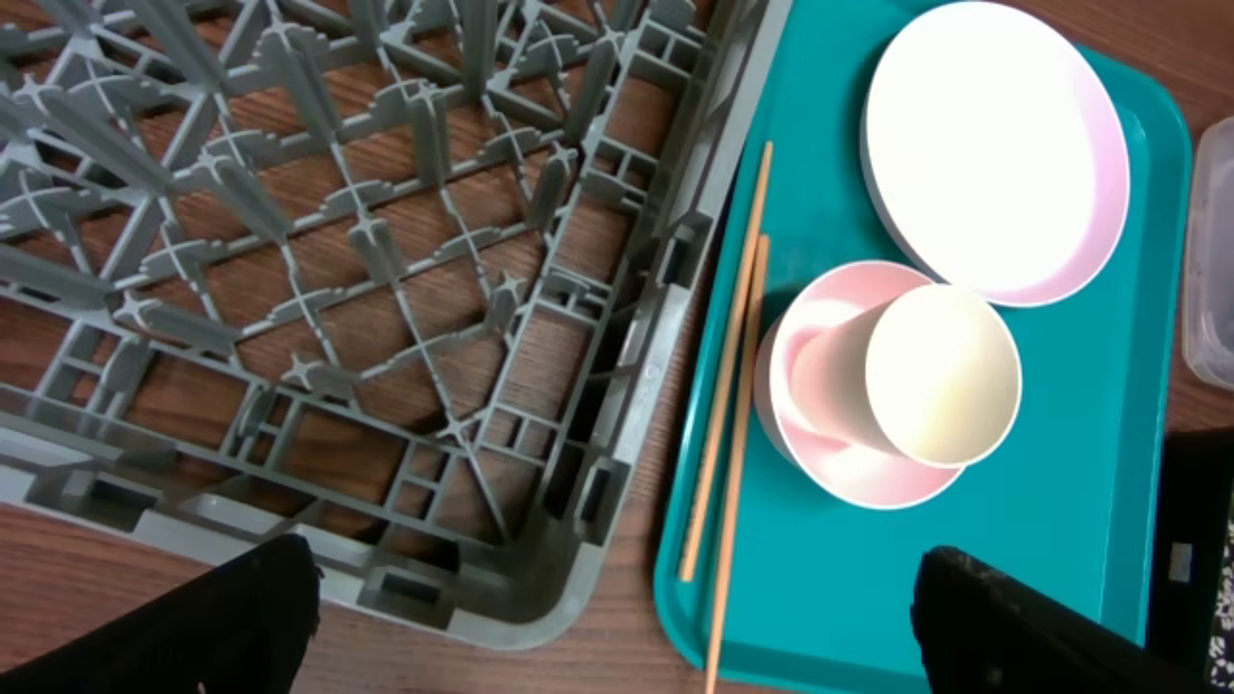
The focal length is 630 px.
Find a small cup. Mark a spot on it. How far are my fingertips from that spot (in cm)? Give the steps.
Where the fingertips would meet: at (612, 570), depth ≈ 9.5 cm
Small cup: at (907, 382), depth ≈ 26.1 cm
Ahead = object depth - fingertip depth = 26.1 - 9.5 = 16.6 cm
Right of the fingertips ≈ 12.1 cm
Down from the fingertips ≈ -2.0 cm
Distance = √(ahead² + right² + down²) = √(16.6² + 12.1² + (-2.0)²) = 20.6 cm
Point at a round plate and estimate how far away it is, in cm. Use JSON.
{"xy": [995, 166], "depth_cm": 38.1}
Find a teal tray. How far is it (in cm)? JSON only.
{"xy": [1047, 509], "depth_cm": 37.2}
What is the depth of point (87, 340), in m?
0.257
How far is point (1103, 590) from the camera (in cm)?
37.5
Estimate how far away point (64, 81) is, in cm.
26.4
